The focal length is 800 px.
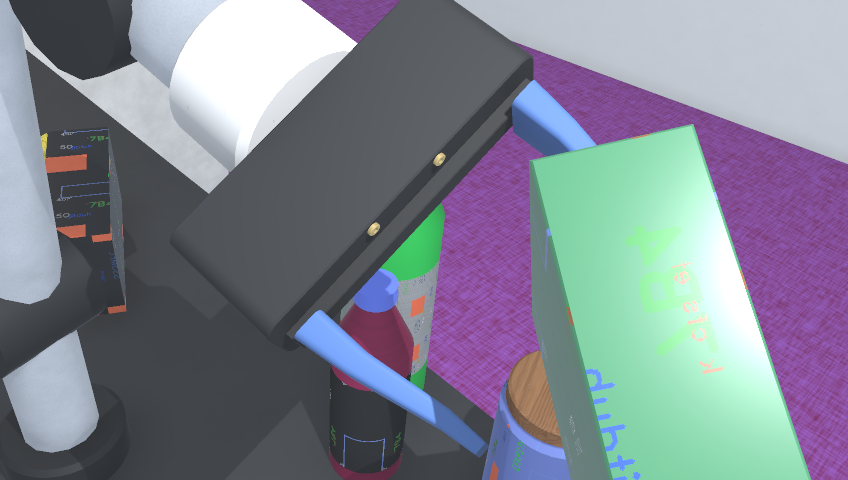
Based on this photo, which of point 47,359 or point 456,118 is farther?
point 47,359

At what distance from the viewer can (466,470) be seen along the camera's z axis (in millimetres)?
641

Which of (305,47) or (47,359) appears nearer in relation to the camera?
(305,47)

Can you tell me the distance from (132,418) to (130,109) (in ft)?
4.535

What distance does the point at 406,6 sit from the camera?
0.297m

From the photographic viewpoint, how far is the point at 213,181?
85.71 inches

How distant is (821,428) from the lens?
5.725ft

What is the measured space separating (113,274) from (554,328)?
0.579m

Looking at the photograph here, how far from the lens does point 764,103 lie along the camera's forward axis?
273.8cm

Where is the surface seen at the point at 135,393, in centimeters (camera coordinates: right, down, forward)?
(-24.5, 13.0, 67.5)

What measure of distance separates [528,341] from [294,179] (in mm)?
1648

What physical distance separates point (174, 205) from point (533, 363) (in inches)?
19.74

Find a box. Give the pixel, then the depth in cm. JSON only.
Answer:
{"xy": [89, 203], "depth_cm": 72.1}

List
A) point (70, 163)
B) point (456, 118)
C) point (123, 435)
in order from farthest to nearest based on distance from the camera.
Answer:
point (70, 163)
point (123, 435)
point (456, 118)

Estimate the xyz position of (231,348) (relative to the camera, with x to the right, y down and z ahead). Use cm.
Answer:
(-17.5, 9.9, 72.4)

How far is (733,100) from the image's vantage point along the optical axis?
2.798 m

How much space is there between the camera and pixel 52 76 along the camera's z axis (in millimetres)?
1089

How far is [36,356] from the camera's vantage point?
524mm
